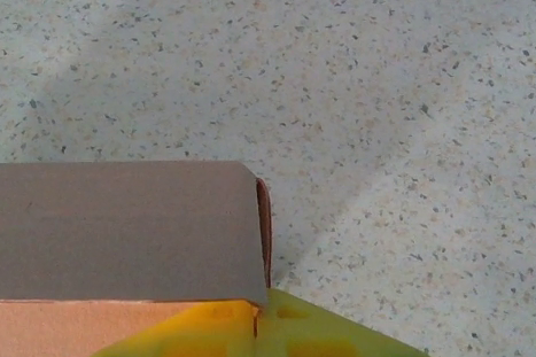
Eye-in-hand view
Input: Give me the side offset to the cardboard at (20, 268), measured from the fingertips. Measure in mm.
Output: 45 mm left
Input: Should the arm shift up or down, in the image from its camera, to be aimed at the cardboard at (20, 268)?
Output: up
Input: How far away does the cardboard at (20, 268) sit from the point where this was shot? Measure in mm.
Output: roughly 85 mm
